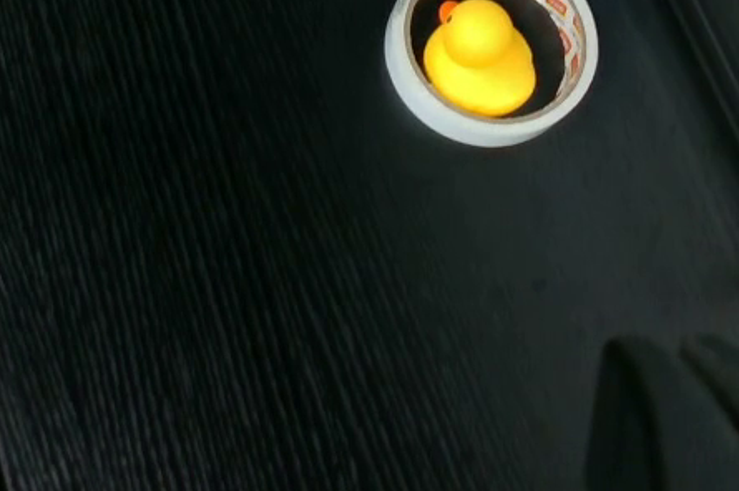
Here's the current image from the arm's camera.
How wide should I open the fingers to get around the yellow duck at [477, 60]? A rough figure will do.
~5 centimeters
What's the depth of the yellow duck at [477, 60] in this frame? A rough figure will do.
~44 centimeters
